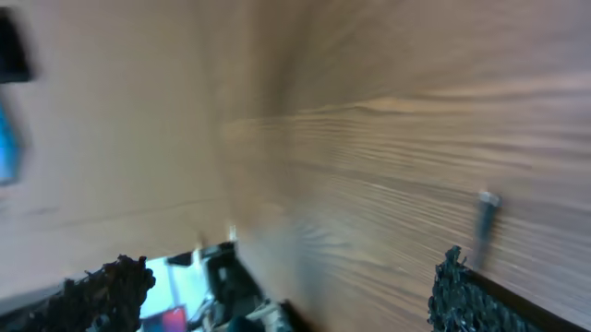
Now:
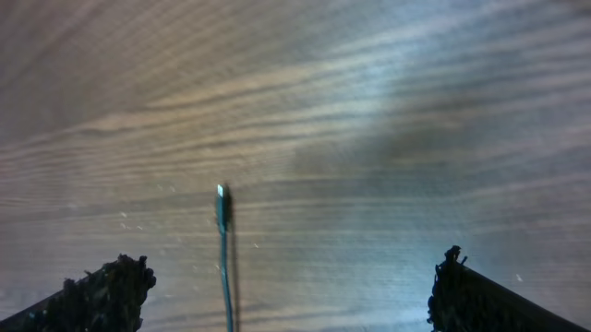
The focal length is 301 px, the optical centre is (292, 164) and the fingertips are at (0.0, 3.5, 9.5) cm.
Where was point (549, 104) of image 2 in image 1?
out of view
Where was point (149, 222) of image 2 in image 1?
[401, 201]
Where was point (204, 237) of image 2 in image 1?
[452, 233]
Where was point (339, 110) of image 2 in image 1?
out of view
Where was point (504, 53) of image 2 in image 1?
out of view
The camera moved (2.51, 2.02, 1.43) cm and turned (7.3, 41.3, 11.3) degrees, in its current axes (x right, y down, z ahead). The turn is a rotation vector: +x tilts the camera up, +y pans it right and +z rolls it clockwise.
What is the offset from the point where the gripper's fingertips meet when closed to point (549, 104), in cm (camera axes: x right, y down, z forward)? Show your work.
Match in image 1: out of view, so can't triangulate
Depth by eye ≈ 14.4 cm
Right of the camera ≈ 12.5 cm
Down from the camera ≈ -2.9 cm
From the fingertips = (right, down, depth) − fingertips = (12.5, -2.9, 14.4) − (0.0, 3.5, 9.5) = (12.5, -6.4, 4.9) cm
Between the fingers? no
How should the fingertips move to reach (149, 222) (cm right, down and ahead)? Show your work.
Match in image 1: (401, 201)
Lens distortion: small
Corrected for the turn = (401, 201) rotated by (-7.3, -41.3, -11.3) degrees = (185, 242)
Parallax in x = 185 − 149 = 36 px
Pixels from centre = 185 − 292 = -107 px
Depth = (focal length × move right − pixels from centre × move ahead) / parallax = (301 × 2.51 − (-107) × 1.43) / 36 = (755.51 − (-153.01)) / 36 = 908.52 / 36 = 25.2 cm
Right of the camera = (x − centre x) × depth / focal length = (149 − 292) × 25.2 / 301 = -12.0 cm
Down from the camera = (y − centre y) × depth / focal length = (222 − 164) × 25.2 / 301 = 4.9 cm
From the fingertips = (right, down, depth) − fingertips = (-12.0, 4.9, 25.2) − (0.0, 3.5, 9.5) = (-12.0, 1.4, 15.7) cm
Between the fingers? no
